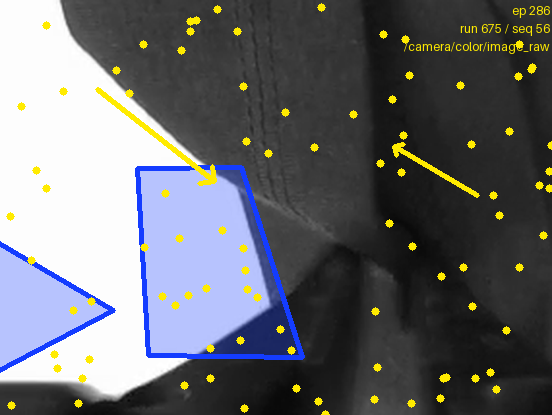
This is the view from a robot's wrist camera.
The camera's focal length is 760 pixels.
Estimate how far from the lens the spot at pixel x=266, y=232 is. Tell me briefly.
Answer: Approximately 0.18 metres.
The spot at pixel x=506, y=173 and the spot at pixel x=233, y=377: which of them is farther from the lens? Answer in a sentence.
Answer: I'd go with the spot at pixel x=506, y=173.
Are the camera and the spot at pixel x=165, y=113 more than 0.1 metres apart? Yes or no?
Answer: yes
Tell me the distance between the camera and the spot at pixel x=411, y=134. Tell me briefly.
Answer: 0.15 metres from the camera.
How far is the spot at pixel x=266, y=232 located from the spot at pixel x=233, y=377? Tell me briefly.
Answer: Around 0.09 metres, point to point.
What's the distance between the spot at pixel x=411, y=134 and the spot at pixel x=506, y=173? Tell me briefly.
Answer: Close to 0.02 metres.
